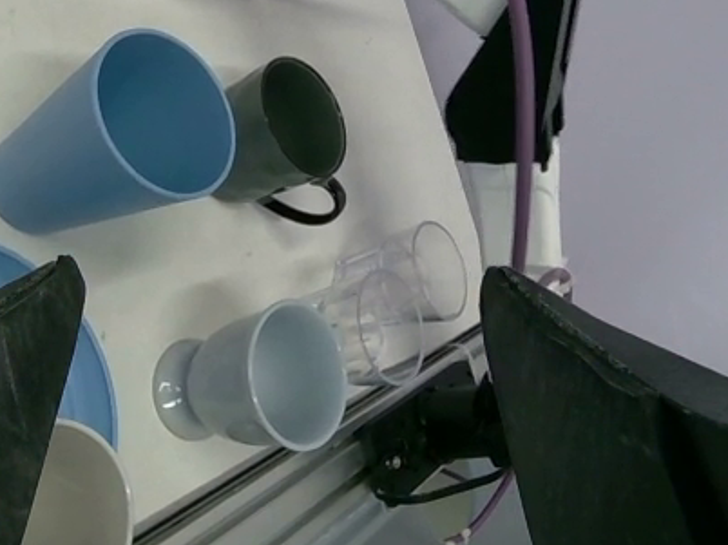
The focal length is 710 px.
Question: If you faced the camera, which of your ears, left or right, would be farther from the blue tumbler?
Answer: Left

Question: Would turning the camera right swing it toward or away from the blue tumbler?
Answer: Away from

